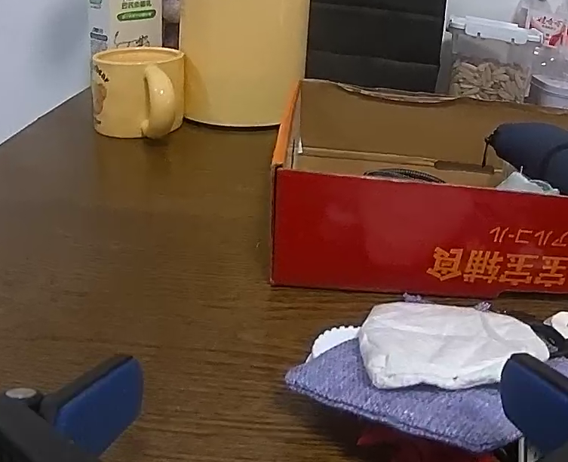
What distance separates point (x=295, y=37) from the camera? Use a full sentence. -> In camera coordinates, point (x=295, y=37) has a depth of 56.6 centimeters.
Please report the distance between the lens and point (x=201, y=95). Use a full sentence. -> The image puts point (x=201, y=95) at a depth of 56.7 centimeters.
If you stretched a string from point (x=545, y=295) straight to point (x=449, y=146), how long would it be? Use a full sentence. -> The Euclidean distance from point (x=545, y=295) to point (x=449, y=146) measures 21.8 centimeters.
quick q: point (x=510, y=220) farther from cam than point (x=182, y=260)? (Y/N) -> N.
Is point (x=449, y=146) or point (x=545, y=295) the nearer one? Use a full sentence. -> Comparing point (x=449, y=146) with point (x=545, y=295), the nearer to the camera is point (x=545, y=295).
